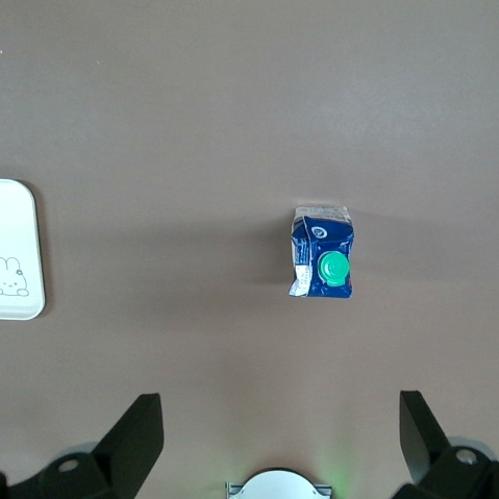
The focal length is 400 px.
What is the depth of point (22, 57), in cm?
56.4
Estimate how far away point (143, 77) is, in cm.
56.7
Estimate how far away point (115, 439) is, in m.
0.117
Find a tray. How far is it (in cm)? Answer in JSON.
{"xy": [3, 262], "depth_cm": 62.2}
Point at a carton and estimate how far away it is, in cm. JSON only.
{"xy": [323, 266], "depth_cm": 41.0}
